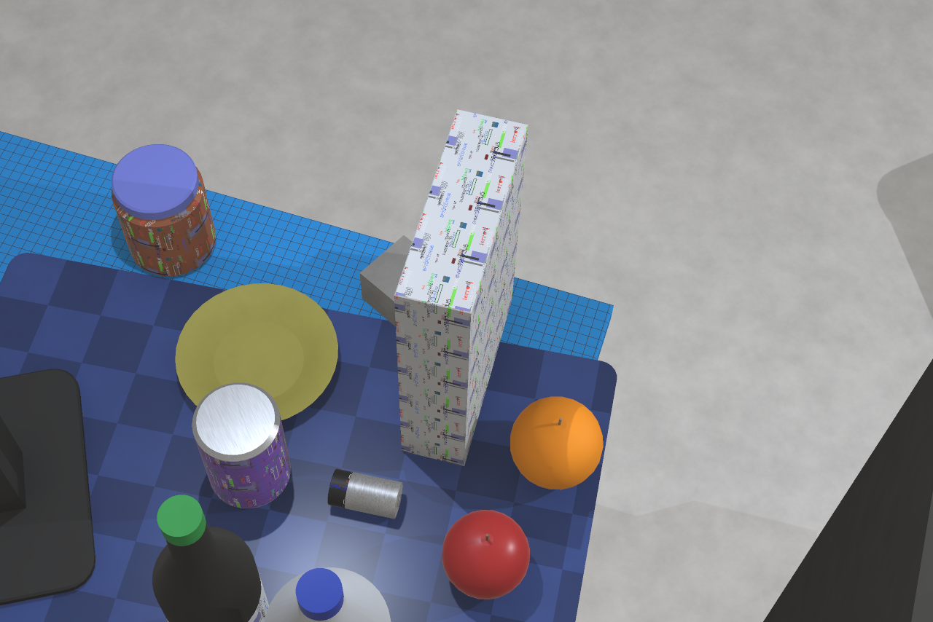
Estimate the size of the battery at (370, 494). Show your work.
Actual size ≈ 6.4 cm
Edge pixels: (329, 486), (400, 501)
Size in the image = √((400 − 329)² + (501 − 486)²) = 73 px
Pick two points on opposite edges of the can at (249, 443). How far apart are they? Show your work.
Actual size ≈ 7.1 cm
Edge pixels: (202, 459), (283, 432)
Size in the image = √((283 − 202)² + (459 − 432)²) = 85 px
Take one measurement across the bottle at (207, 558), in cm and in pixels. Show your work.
Actual size ≈ 7.0 cm
Edge pixels: (157, 558), (254, 558)
Size in the image = 254 − 157 = 97 px
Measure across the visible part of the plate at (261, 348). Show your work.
Actual size ≈ 15.1 cm
Edge pixels: (179, 335), (336, 361)
Size in the image = √((336 − 179)² + (361 − 335)²) = 159 px
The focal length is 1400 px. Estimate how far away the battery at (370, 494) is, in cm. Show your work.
Depth = focal length × actual size / size in the image = 1400 × 6.4 / 73 = 122.7 cm
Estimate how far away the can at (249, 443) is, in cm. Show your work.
Depth = focal length × actual size / size in the image = 1400 × 7.1 / 85 = 116.9 cm
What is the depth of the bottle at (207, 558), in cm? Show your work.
Depth = focal length × actual size / size in the image = 1400 × 7.0 / 97 = 101.0 cm
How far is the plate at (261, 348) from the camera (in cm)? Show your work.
Depth = focal length × actual size / size in the image = 1400 × 15.1 / 159 = 133.0 cm
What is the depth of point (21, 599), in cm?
120.3
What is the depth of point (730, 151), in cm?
246.3
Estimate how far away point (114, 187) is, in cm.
129.3
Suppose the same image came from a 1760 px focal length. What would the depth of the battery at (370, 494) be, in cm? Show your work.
Depth = focal length × actual size / size in the image = 1760 × 6.4 / 73 = 154.3 cm
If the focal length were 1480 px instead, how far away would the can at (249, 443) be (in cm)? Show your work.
Depth = focal length × actual size / size in the image = 1480 × 7.1 / 85 = 123.6 cm
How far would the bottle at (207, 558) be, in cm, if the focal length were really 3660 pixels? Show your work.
Depth = focal length × actual size / size in the image = 3660 × 7.0 / 97 = 264.1 cm
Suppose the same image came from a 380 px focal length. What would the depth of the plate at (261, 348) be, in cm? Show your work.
Depth = focal length × actual size / size in the image = 380 × 15.1 / 159 = 36.1 cm
